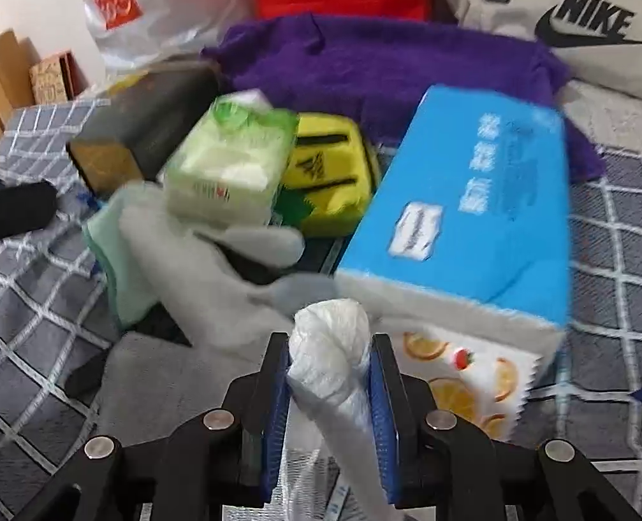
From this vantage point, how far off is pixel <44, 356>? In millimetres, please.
192
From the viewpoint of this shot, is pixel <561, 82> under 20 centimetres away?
no
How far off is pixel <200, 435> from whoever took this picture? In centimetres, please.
7.2
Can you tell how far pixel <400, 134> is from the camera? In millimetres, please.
263
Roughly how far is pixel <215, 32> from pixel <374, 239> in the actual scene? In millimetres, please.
455
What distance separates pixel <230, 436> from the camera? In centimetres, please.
7.4
